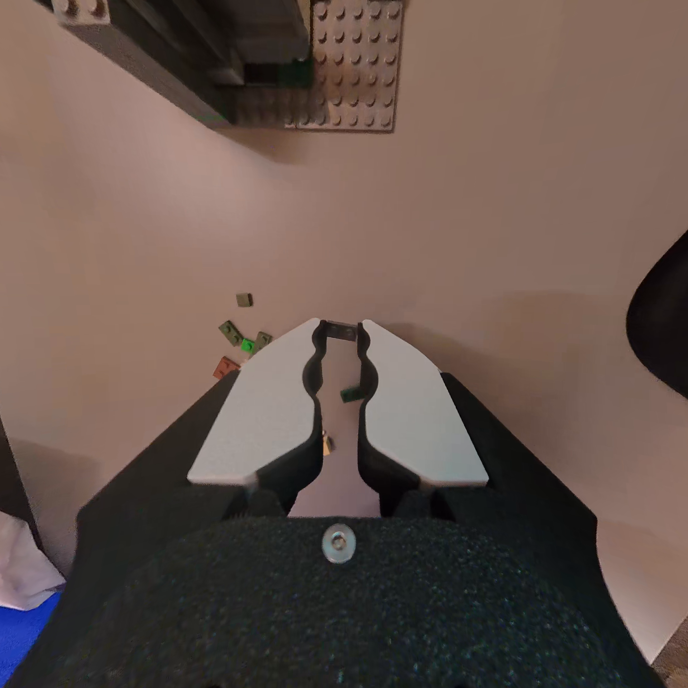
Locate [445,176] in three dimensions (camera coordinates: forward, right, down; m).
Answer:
(0.150, 0.053, -0.087)

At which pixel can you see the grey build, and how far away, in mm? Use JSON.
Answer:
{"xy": [353, 63], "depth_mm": 137}

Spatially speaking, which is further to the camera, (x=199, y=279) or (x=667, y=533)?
(x=667, y=533)

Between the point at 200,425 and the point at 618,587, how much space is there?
34.4 centimetres

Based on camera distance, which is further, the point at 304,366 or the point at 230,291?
the point at 230,291

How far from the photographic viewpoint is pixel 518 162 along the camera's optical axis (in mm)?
145

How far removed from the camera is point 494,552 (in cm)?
4.8

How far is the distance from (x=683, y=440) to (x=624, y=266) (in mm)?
126

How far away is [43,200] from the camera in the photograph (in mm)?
171

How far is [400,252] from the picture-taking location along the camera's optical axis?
16.4cm

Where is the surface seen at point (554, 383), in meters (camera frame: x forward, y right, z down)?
(0.181, 0.132, 0.025)

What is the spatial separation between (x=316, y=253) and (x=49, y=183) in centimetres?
16.1

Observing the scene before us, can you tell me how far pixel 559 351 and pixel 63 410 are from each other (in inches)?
13.80

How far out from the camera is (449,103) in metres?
0.14

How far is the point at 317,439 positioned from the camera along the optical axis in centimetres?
7.3

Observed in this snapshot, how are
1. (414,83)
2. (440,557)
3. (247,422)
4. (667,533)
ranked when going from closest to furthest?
(440,557), (247,422), (414,83), (667,533)

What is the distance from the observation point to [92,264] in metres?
0.18

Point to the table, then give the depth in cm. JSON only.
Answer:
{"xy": [484, 223], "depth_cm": 15.6}

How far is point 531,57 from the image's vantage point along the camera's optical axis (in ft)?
0.43
